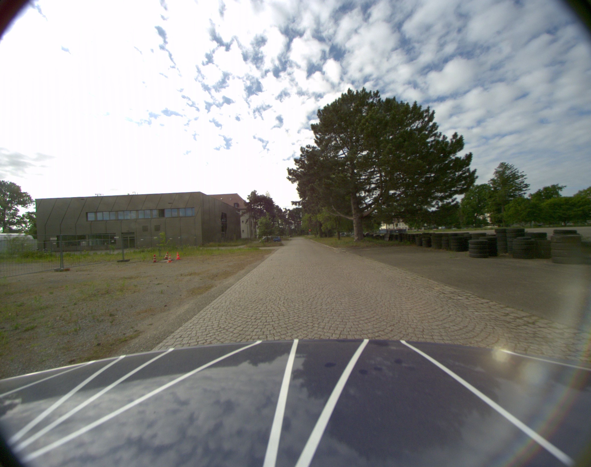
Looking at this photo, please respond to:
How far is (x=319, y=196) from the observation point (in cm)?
1915

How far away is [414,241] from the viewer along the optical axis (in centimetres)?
2193

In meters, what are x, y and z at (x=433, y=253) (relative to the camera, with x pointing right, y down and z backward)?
(9.33, 1.21, -14.13)

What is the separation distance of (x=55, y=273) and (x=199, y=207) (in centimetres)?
2809

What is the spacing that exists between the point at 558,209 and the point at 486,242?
108222 millimetres

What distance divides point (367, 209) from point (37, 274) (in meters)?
25.9

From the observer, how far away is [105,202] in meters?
38.0

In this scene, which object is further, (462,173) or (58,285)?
(462,173)

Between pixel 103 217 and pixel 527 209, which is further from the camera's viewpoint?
pixel 527 209

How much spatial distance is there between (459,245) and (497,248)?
9.06 feet

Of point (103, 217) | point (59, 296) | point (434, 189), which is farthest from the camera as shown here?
point (103, 217)

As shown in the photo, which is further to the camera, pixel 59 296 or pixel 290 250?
pixel 290 250

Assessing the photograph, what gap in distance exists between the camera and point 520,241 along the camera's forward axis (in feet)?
32.0

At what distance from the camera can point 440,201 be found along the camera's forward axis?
17107 millimetres

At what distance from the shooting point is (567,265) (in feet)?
24.1

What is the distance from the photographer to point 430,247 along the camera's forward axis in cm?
1682

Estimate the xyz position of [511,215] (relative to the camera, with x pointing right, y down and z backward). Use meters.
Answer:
(79.80, -7.50, -77.02)

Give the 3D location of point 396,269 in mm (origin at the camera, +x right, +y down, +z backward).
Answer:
(4347, 1477, -9011)

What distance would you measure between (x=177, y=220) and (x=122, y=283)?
33414 millimetres

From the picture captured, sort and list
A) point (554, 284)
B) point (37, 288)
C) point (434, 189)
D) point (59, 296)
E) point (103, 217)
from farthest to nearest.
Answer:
point (103, 217)
point (434, 189)
point (37, 288)
point (59, 296)
point (554, 284)

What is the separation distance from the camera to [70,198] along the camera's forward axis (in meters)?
38.0

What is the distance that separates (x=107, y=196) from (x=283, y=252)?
39135 millimetres

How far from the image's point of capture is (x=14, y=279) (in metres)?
9.77
